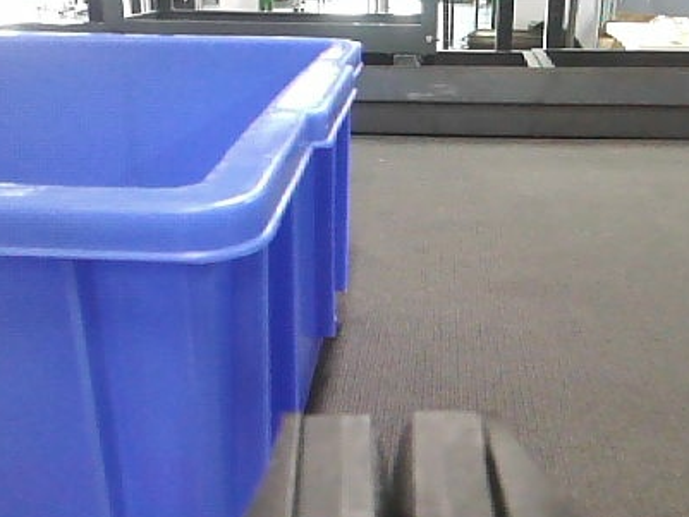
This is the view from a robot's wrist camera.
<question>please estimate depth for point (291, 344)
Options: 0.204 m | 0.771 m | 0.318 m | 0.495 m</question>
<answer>0.318 m</answer>
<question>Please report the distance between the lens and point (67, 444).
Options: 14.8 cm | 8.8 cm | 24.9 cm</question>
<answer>24.9 cm</answer>
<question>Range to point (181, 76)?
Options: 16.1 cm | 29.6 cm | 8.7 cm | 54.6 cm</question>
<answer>54.6 cm</answer>
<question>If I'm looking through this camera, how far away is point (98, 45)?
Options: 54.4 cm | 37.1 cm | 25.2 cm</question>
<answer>54.4 cm</answer>
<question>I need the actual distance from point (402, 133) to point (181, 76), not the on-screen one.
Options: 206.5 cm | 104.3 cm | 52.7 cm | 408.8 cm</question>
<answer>52.7 cm</answer>
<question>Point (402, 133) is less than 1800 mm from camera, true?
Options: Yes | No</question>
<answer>Yes</answer>
